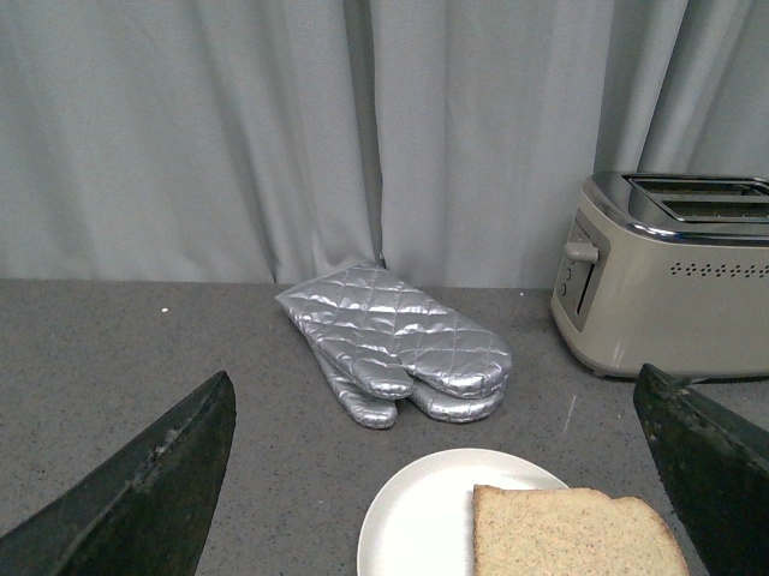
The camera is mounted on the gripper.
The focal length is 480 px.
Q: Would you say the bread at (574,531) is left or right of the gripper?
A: right
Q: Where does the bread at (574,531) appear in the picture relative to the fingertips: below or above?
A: below
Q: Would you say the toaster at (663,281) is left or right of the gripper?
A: right
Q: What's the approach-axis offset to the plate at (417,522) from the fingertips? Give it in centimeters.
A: 15.8
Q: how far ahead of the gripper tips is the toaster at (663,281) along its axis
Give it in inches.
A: 12.3
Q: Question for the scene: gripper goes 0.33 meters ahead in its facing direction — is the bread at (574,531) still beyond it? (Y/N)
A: N
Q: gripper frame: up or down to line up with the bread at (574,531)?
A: down
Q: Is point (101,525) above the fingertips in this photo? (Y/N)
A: N
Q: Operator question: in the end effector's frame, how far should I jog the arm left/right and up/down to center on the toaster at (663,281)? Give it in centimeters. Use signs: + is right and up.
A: (25.1, -14.4)
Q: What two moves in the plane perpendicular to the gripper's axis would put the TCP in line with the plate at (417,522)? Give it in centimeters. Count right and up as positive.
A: (1.6, -27.7)
